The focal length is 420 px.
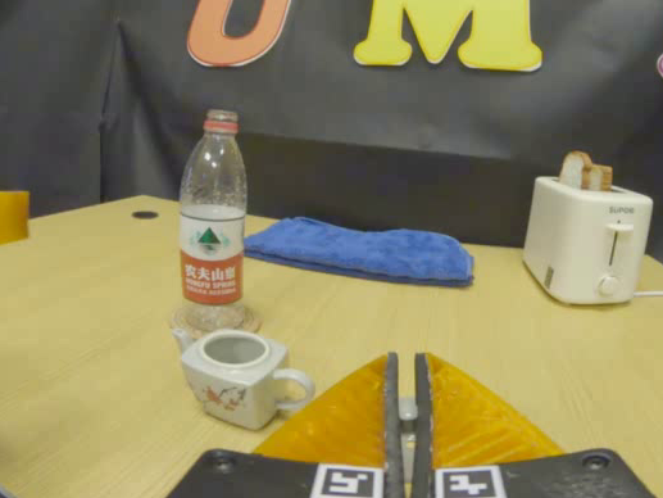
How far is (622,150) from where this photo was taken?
1.759ft

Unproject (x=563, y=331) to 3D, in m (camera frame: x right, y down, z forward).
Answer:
(0.251, 0.118, 0.399)

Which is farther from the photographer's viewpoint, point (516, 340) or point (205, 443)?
point (516, 340)

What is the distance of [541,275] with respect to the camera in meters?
0.524

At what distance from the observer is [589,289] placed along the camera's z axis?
438 millimetres

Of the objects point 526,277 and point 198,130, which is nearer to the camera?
point 526,277

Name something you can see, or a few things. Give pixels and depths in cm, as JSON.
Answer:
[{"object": "white toaster", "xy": [585, 240], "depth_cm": 42.4}, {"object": "bottle", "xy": [213, 230], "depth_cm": 34.9}, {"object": "small white teapot", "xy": [236, 375], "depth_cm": 23.4}]

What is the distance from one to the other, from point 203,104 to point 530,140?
725 millimetres

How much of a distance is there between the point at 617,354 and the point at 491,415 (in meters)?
0.338

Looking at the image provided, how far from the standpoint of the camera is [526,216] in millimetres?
663

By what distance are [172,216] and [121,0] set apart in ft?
2.706

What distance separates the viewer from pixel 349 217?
803 mm

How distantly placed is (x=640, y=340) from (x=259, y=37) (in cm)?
94.1

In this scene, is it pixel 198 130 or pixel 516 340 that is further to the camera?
pixel 198 130

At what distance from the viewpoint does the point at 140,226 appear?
0.738m

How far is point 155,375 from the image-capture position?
31.2 centimetres

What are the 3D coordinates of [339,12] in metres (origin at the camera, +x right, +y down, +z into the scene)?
(-0.006, -0.540, 0.704)

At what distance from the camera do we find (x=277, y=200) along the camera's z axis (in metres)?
0.855
